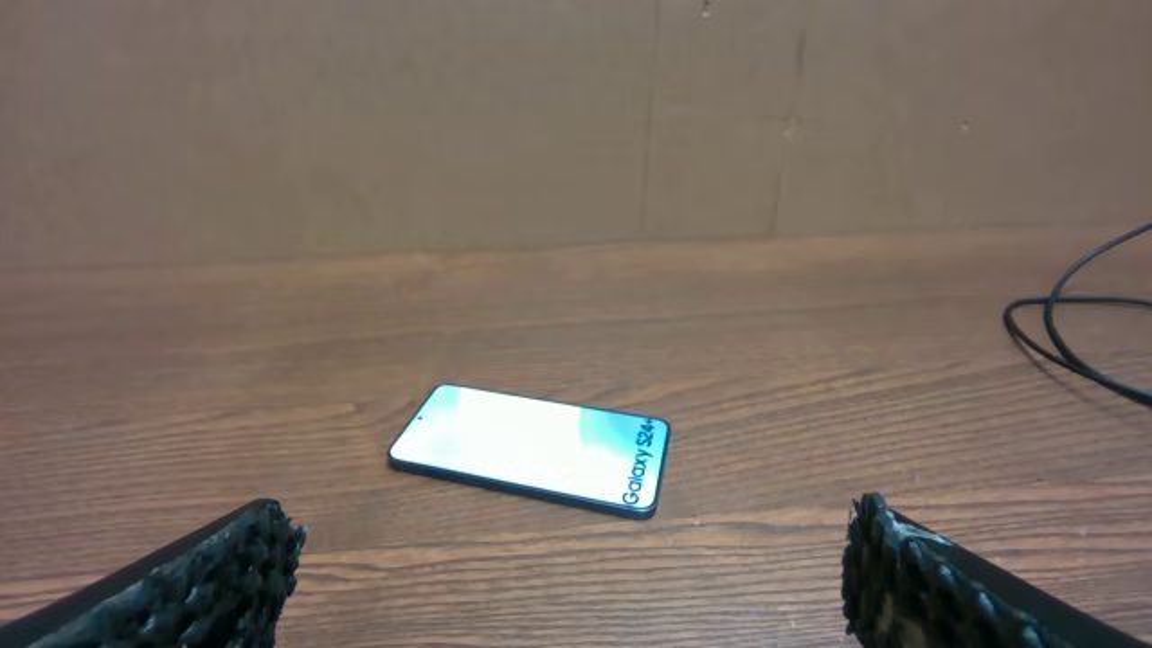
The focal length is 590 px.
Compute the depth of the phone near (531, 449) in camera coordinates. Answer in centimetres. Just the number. 34.3
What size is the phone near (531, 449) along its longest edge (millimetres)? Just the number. 159
